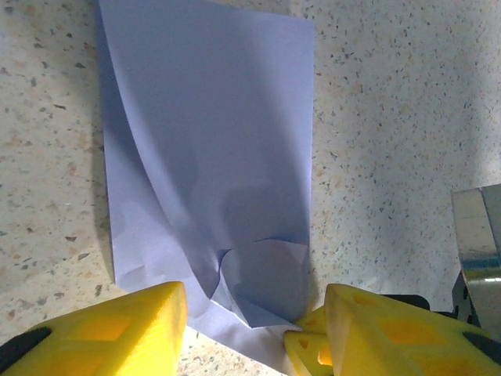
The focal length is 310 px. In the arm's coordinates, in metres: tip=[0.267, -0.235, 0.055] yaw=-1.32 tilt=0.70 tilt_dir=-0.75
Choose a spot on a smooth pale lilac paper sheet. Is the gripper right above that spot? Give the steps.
Smooth pale lilac paper sheet: pixel (207, 82)
Where the gripper would land: (194, 258)
Offset right in the image ~ 0.007 m
Offset up in the image ~ 0.073 m
Image right, in the arm's axes = (cos(yaw), sin(yaw)) = (cos(-1.32), sin(-1.32)) = (0.248, -0.969)
Image up, in the arm's axes = (-sin(yaw), cos(yaw)) = (0.969, 0.248)
Move = offset right * image right + offset up * image up = 0.007 * (0.248, -0.969) + 0.073 * (0.969, 0.248) = (0.072, 0.011) m
Goal = tip + move = (0.267, -0.235) + (0.072, 0.011) = (0.339, -0.224) m
Length of the move = sqrt(0.072**2 + 0.011**2) = 0.073 m
Lined up (within 0.02 m)? 0.073 >= 0.02, so no
